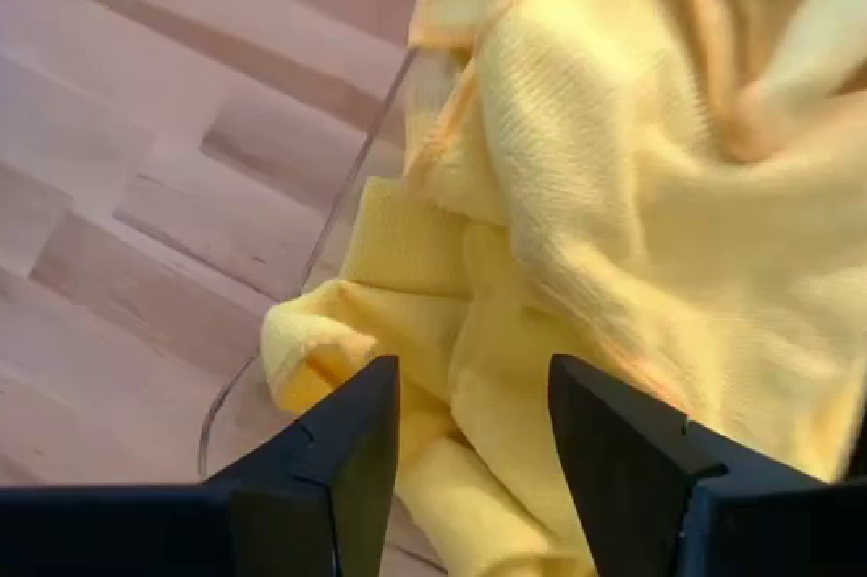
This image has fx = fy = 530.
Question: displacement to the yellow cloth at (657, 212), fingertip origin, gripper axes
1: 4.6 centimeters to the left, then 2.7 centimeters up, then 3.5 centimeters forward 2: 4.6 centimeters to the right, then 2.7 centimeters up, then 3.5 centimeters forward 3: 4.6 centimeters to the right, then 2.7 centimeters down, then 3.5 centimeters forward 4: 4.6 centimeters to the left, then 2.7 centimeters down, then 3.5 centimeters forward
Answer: 2

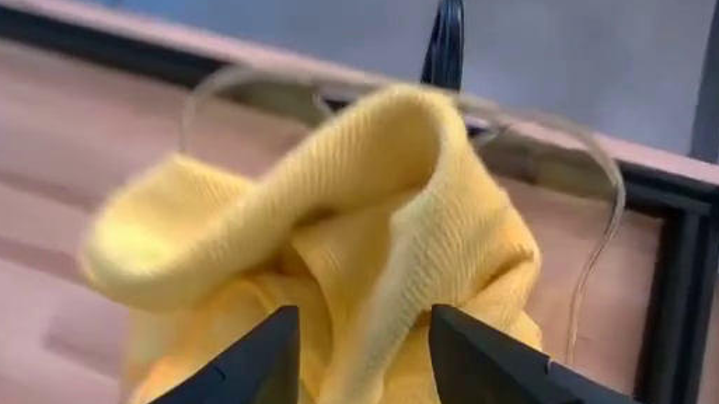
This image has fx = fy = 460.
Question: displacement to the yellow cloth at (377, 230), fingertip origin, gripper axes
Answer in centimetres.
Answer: 0.5 centimeters to the right, then 1.0 centimeters up, then 3.9 centimeters forward

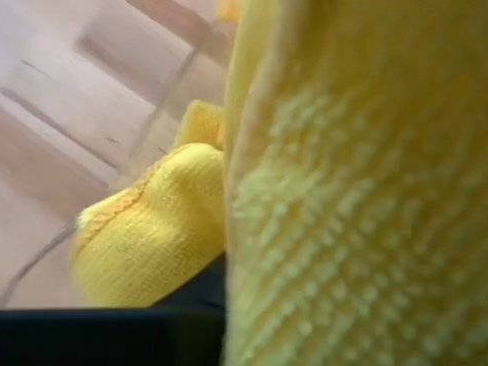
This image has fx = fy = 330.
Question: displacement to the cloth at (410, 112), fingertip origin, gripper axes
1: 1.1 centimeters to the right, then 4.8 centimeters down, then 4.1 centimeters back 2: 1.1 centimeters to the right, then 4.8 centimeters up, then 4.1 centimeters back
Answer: 2

